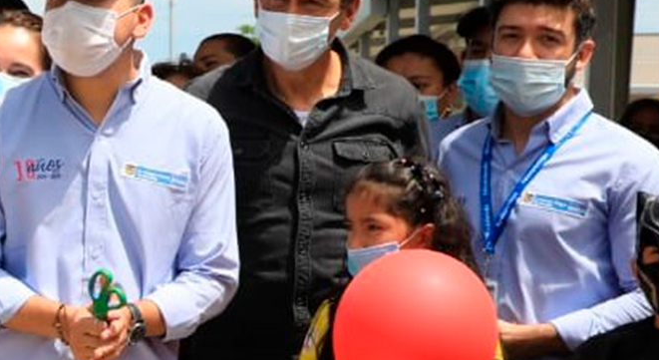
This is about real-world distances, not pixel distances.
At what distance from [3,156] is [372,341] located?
1.17 meters

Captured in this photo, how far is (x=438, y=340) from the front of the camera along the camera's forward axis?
2867 millimetres

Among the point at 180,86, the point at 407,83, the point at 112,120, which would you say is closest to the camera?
the point at 112,120

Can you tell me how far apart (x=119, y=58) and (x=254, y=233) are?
2.40ft

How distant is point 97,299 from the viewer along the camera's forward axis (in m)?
3.07

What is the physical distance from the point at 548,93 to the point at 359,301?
1.10 m

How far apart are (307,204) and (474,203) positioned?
0.51 m

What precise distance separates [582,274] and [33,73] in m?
2.15

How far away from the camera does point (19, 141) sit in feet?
11.1

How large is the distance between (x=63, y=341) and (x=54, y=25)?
0.87 metres

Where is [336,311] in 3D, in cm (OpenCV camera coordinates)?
(2, 35, 329)

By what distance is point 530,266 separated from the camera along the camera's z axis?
362 cm

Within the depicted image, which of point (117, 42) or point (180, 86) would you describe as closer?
point (117, 42)

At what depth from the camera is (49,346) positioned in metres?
3.28

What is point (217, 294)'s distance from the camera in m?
3.37

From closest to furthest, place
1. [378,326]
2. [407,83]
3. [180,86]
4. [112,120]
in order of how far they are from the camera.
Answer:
[378,326], [112,120], [407,83], [180,86]

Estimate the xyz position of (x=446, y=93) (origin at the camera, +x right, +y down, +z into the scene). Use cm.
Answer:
(58, -43, 624)

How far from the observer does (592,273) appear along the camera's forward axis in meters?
3.61

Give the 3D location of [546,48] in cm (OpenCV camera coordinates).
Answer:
(65, -39, 373)

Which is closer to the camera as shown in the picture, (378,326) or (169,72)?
(378,326)

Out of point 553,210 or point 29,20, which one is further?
point 29,20

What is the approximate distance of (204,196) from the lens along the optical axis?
3.45m

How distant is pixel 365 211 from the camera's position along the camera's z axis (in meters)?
3.42
